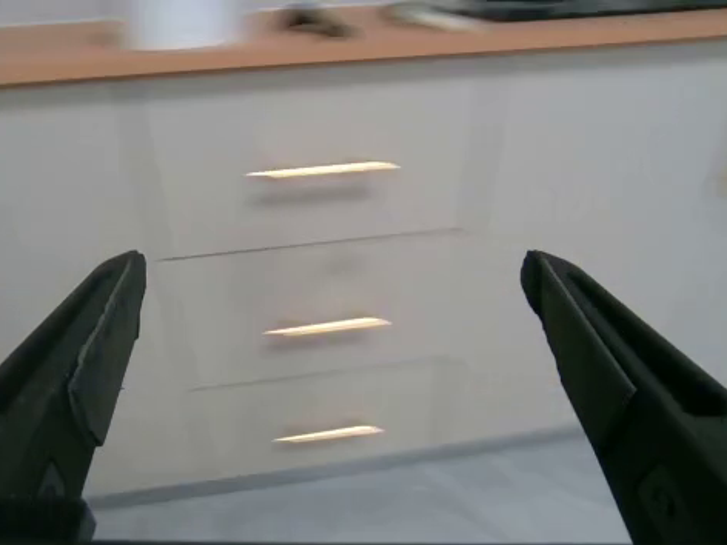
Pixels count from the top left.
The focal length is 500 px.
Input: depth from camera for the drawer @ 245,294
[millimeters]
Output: around 616 millimeters
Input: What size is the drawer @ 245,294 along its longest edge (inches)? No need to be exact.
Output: around 14 inches
